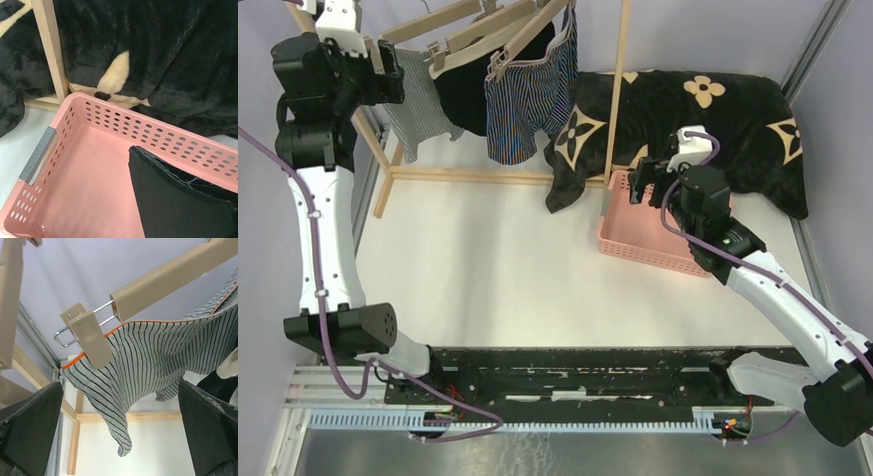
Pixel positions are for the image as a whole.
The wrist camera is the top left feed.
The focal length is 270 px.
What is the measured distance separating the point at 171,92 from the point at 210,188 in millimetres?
259

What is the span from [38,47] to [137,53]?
0.383 ft

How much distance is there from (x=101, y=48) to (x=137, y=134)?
0.145 metres

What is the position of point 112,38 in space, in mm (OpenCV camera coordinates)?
(-8, -91, 311)

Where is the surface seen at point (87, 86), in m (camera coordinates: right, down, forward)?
(-0.044, -0.045, 0.373)

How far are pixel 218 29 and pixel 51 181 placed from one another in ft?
0.949

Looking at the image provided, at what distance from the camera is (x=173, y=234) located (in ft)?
0.320

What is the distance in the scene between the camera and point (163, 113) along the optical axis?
39.0 cm

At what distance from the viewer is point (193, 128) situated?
1.313 feet

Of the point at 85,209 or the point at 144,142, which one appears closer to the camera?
the point at 85,209

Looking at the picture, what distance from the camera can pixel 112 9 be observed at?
0.301 metres

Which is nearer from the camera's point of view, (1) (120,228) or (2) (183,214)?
(2) (183,214)

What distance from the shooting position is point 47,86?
0.378 meters

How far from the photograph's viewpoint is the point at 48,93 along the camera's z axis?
15.59 inches

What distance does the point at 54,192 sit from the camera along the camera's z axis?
39.3 cm

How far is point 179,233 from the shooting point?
3.64 inches

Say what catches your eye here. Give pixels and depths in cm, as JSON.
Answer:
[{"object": "pink basket", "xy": [170, 138], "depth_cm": 38.1}]

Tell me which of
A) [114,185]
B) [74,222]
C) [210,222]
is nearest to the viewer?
[210,222]
